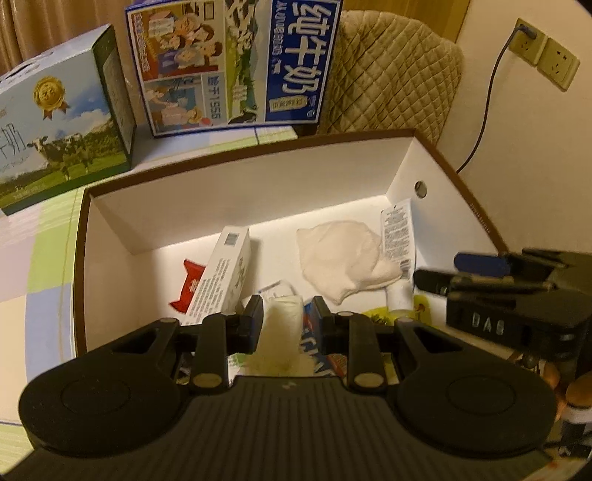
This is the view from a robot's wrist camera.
Please provide the camera-relative position of the red packet as an (x, y, z) triple in millimetres, using the convention x right, y down, z forward.
-95, 34, 264
